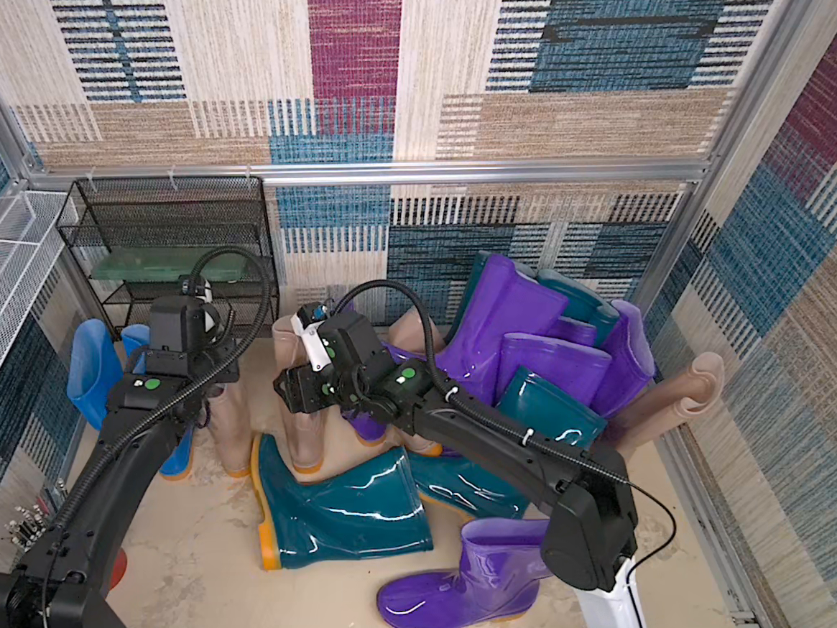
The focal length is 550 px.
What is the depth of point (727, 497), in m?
0.98
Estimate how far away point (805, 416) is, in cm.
79.7
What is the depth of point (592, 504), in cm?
51.0
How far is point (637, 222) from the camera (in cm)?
106.9
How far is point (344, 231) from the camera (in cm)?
108.0
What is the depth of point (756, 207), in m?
0.88
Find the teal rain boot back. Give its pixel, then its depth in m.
(581, 302), 0.925 m
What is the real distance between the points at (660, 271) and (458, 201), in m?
0.46
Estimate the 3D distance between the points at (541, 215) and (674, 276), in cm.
30.9
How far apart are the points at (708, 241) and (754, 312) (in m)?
0.18
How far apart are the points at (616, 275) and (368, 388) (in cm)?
78.9
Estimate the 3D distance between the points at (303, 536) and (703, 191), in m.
0.93
